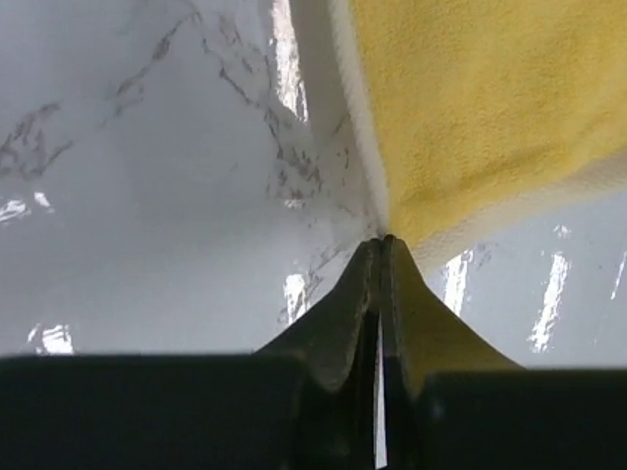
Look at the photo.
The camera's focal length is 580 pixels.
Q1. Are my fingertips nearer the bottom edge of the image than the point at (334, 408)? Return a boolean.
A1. false

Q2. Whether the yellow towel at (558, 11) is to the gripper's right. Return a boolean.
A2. true

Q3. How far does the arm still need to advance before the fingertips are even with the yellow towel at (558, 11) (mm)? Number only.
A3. 61

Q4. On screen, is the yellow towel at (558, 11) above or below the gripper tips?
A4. above

